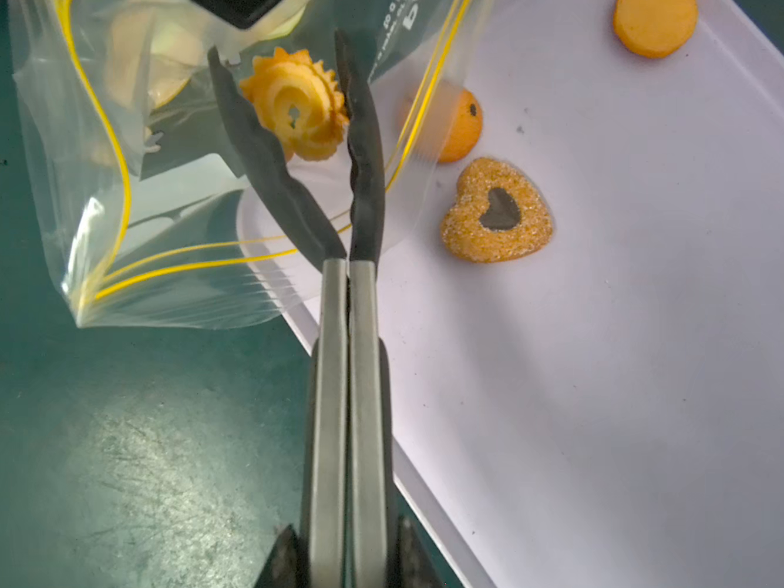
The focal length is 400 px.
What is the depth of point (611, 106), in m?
0.212
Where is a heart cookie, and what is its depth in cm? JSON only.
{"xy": [497, 211], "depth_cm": 19.9}
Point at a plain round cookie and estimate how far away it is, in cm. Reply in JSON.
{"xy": [656, 19], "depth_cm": 20.7}
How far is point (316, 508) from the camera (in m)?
0.074
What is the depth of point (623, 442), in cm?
19.1
